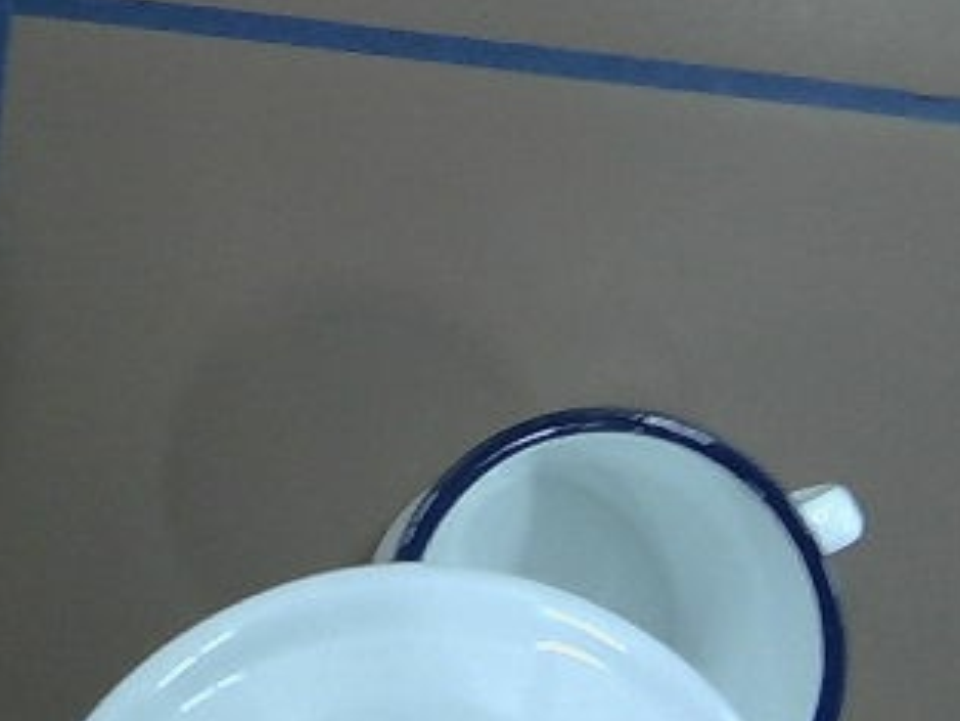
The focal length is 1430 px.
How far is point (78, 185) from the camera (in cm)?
43.5
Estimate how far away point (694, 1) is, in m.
0.464
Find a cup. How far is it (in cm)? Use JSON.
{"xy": [624, 507], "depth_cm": 36.4}
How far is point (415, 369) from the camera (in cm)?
43.6
